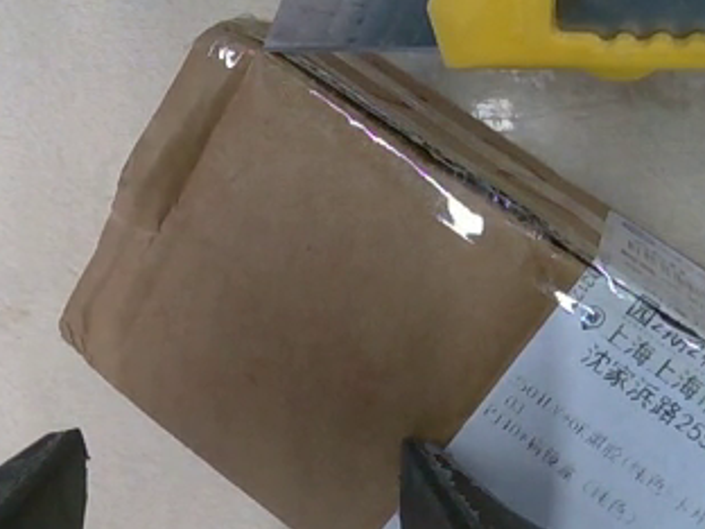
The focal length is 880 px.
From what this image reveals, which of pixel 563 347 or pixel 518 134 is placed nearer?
pixel 563 347

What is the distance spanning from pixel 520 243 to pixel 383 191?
0.078 ft

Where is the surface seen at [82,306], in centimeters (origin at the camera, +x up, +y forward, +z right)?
(-0.8, 15.9, -5.0)

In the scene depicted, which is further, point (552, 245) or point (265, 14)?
point (265, 14)

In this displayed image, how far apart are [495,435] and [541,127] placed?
0.297ft

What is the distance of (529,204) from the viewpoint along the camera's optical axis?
0.491 ft

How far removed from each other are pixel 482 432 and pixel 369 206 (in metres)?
0.042

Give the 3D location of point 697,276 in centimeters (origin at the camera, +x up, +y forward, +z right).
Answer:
(-0.3, 18.4, 7.0)

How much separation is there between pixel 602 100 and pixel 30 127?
5.95 inches

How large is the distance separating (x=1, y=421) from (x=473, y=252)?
178 millimetres

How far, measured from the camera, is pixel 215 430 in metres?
0.158

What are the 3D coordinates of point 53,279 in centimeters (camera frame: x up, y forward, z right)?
(-0.4, 24.8, -8.6)

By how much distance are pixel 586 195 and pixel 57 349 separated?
5.95 inches

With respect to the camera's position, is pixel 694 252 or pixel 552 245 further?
pixel 694 252

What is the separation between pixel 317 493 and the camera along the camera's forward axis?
155 millimetres

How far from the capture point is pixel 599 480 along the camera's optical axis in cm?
14.0

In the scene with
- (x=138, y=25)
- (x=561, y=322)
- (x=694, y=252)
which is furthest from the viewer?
(x=138, y=25)

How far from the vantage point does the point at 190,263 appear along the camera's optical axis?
0.154m

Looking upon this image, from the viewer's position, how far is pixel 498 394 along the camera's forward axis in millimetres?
144

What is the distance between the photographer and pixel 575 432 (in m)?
0.141

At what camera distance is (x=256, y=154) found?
0.150 metres

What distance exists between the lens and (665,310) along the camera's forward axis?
0.448 ft

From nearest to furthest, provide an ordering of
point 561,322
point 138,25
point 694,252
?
point 561,322 < point 694,252 < point 138,25
